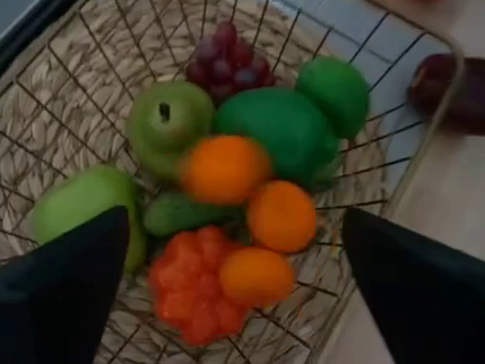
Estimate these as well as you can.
**Turn this picture upside down. Is the green fruit @ (331, 81) then on the left or right of the cucumber?**
left

**To bring the green fruit @ (331, 81) to the middle of the view, should the image content be dragged left or right?**
left

**When a scanner sweeps this picture from top to bottom, does it reach the green fruit @ (331, 81) later than the orange fruit @ (280, 207)?**
no

**Suppose a toss meant for the orange fruit @ (280, 207) hit the cucumber instead. Did it go wide to the right or left of the target, as seen by the camera?**
left

